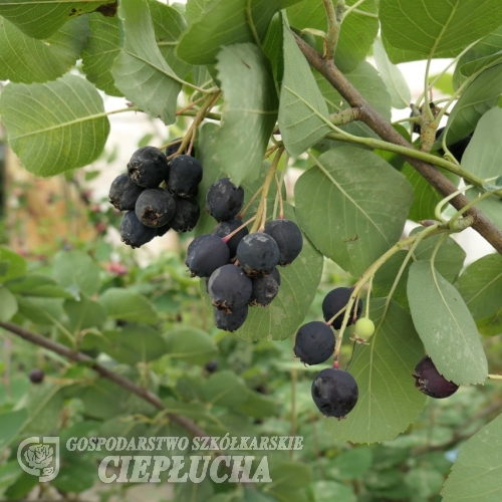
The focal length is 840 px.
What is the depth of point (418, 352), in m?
0.273
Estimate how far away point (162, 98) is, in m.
0.251
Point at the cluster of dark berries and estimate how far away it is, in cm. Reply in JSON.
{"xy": [239, 256], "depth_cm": 22.4}
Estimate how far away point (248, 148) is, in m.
0.209
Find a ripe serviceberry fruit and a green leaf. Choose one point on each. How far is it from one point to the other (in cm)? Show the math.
Ripe serviceberry fruit: at (334, 393), depth ≈ 24.0 cm
Green leaf: at (384, 380), depth ≈ 27.7 cm
Difference in the image plane ≈ 2.0 cm
Depth difference = 27.7 − 24.0 = 3.7 cm
Total distance = √(difference in the image plane² + depth difference²) = √(2.0² + 3.7²) = 4.2 cm
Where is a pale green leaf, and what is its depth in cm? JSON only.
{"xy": [244, 111], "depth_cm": 20.7}
